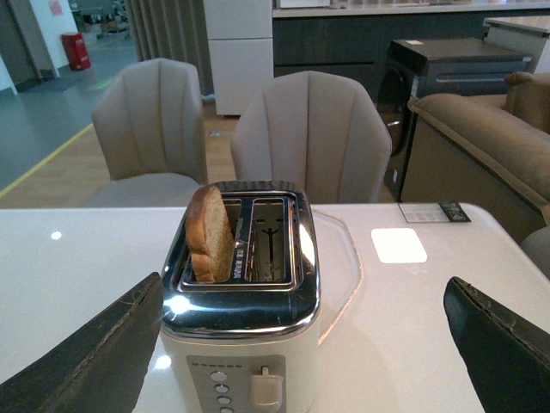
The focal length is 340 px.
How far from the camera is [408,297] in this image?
1.789ft

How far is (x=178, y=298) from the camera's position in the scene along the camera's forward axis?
11.76 inches

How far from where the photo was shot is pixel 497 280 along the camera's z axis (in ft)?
1.894

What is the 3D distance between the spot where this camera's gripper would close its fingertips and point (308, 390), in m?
0.306

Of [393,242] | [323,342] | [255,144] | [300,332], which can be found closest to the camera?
[300,332]

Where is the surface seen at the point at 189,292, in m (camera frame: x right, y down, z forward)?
(-0.076, 0.073, 0.302)

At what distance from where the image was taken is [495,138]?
3.926ft

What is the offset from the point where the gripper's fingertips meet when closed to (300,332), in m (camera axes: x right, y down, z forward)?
(0.013, 0.079, 0.183)

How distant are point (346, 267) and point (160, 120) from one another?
3.661 ft

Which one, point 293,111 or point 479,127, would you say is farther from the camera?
point 479,127

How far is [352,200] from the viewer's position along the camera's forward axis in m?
1.147

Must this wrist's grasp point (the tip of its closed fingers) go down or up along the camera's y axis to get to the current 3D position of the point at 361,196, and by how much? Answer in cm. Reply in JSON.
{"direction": "up", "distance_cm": 6.8}

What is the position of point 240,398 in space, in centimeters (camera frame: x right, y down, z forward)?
(-3.3, 17.6, 31.7)

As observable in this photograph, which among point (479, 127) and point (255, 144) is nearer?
point (255, 144)

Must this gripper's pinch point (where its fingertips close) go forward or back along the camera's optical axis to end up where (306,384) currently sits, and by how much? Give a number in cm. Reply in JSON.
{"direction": "forward", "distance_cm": 23.8}

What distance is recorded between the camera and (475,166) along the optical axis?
50.96 inches

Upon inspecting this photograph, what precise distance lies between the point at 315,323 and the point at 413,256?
0.396 m

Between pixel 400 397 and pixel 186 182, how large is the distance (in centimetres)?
117.8

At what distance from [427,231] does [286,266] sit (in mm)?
466

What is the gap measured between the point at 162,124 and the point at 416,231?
111.9 centimetres

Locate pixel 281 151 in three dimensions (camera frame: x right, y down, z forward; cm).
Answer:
(2.0, -19.4, 112.2)

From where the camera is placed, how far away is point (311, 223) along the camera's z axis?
40.1 centimetres

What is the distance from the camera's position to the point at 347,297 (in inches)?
21.43

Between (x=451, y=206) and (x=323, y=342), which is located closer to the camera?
(x=323, y=342)

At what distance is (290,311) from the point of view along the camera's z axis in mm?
284

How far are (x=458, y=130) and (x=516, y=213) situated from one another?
0.448m

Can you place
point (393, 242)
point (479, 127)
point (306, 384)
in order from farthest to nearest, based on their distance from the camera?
point (479, 127) > point (393, 242) > point (306, 384)
